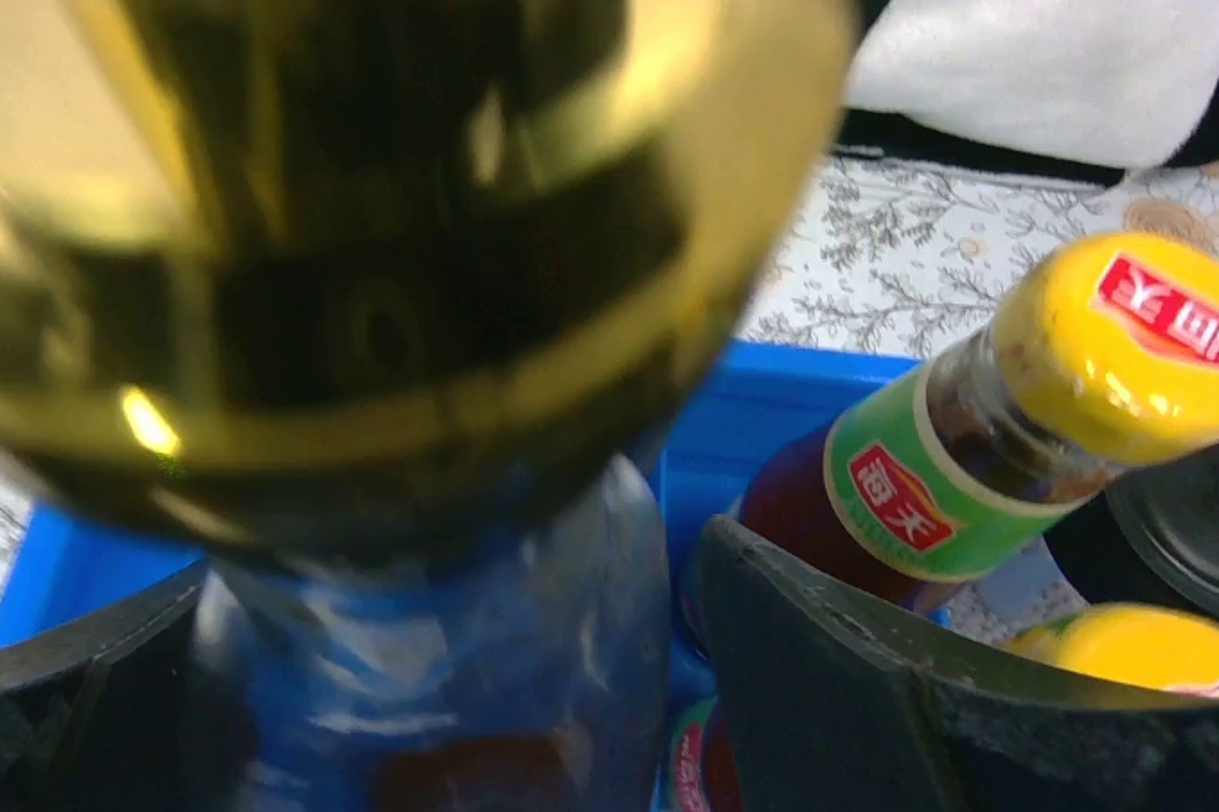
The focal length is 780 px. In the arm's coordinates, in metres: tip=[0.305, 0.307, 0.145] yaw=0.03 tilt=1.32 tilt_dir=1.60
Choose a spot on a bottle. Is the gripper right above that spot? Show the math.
Bottle: pixel (1101, 385)
Spot straight below the gripper: (503, 662)
Gap right in the picture ≈ 0.081 m
Gap up in the picture ≈ 0.003 m
Picture right, in the arm's axes = (cos(yaw), sin(yaw)) = (cos(0.03), sin(0.03)) = (1.000, 0.030)
Picture up, in the arm's axes = (-sin(yaw), cos(yaw)) = (-0.030, 1.000)
Move = gap right × picture right + gap up × picture up = 0.081 × (1.000, 0.030) + 0.003 × (-0.030, 1.000) = (0.081, 0.005) m
New position = tip + move = (0.305, 0.307) + (0.081, 0.005) = (0.386, 0.312) m
Length of the move = √(0.081² + 0.005²) = 0.081 m
Lined up (within 0.02 m)? 0.081 ≥ 0.02, so no
